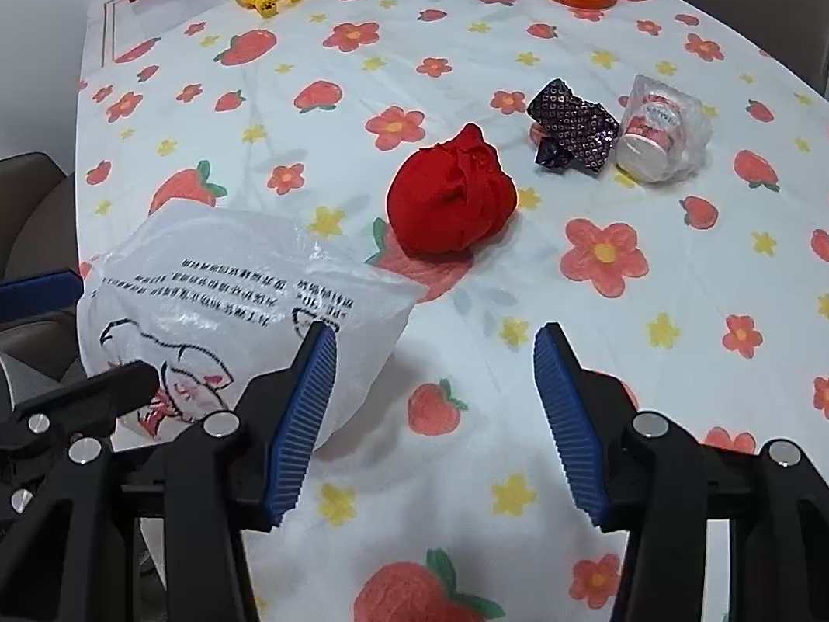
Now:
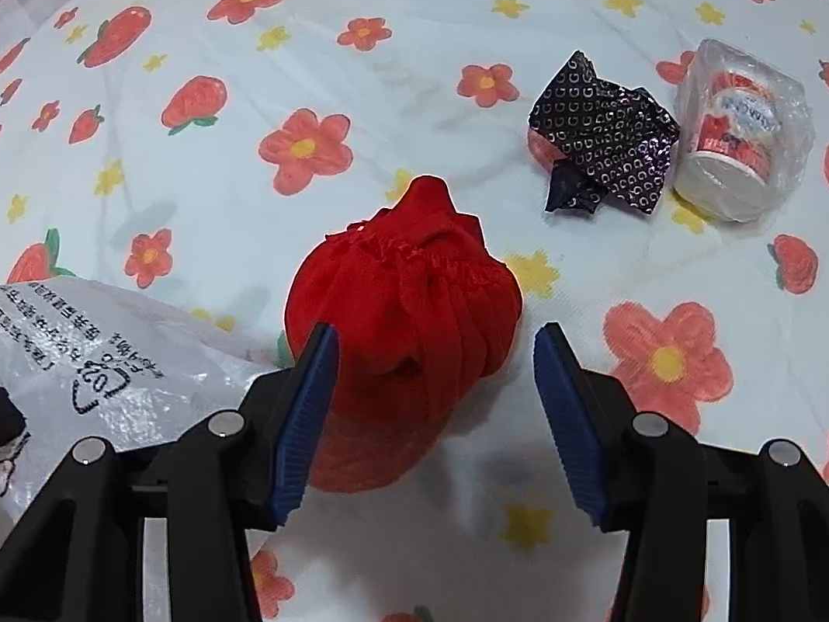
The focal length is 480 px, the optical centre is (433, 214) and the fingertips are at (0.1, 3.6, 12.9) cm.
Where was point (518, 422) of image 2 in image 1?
[511, 271]
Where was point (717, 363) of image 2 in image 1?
[638, 257]
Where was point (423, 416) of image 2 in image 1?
[461, 233]
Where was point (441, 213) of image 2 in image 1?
[478, 140]
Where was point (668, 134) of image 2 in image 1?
[612, 129]
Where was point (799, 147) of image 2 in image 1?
[698, 139]
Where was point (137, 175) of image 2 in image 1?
[277, 134]
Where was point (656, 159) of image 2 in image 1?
[604, 143]
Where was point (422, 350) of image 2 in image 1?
[464, 189]
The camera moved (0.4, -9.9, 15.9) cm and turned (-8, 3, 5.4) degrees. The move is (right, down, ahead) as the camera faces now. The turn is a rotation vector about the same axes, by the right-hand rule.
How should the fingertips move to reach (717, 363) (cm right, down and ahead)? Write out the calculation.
In image 1: (638, 257)
Lens distortion: too large to triangulate
Depth ≈ 18.7 cm
Right of the camera ≈ 13.2 cm
Down from the camera ≈ 7.0 cm
Offset = (right, down, depth) - fingertips = (13.2, 7.0, 18.7) - (0.1, 3.6, 12.9) = (13.1, 3.4, 5.8) cm
Between the fingers? no
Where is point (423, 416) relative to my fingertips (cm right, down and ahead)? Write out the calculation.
In image 1: (461, 233)
Lens distortion: small
Without the rotation = (461, 233) rotated by (8, -3, -5.4) degrees = (434, 164)
Shift in y = 164 - 416 = -252 px
Pixels from centre = 164 - 214 = -50 px
Depth = (focal length × move down - pixels from centre × move ahead) / shift = (480 × (-9.9) - (-50) × 15.9) / (-252) = (-4752 - (-795)) / (-252) = -3957 / (-252) = 15.7 cm
Right of the camera ≈ -0.3 cm
Down from the camera ≈ 7.1 cm
Offset = (right, down, depth) - fingertips = (-0.3, 7.1, 15.7) - (0.1, 3.6, 12.9) = (-0.4, 3.5, 2.8) cm
Between the fingers? no
